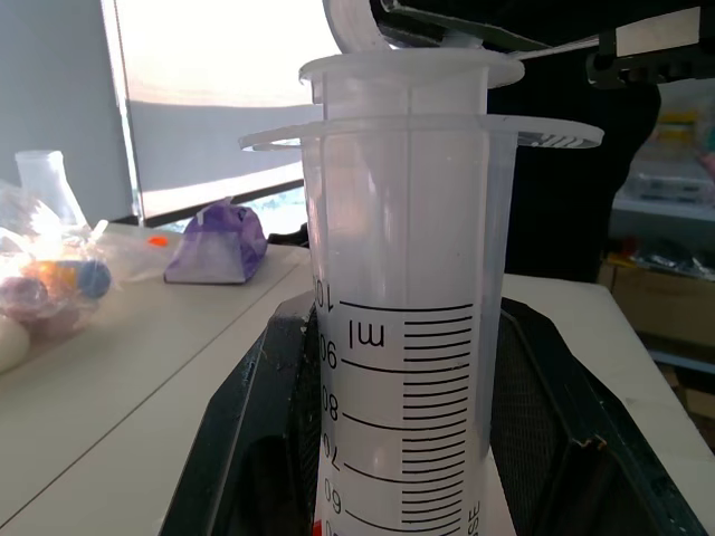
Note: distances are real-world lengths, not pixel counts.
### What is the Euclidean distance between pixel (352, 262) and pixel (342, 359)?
~1.8 cm

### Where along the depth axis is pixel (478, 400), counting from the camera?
Looks like 8.1 cm.

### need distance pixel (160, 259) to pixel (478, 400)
Somewhere around 51.9 cm.

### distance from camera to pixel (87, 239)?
Depth: 48.2 cm.

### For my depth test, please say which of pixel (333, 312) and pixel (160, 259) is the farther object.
Pixel (160, 259).

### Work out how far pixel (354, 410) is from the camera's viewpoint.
I'd say 8.0 cm.

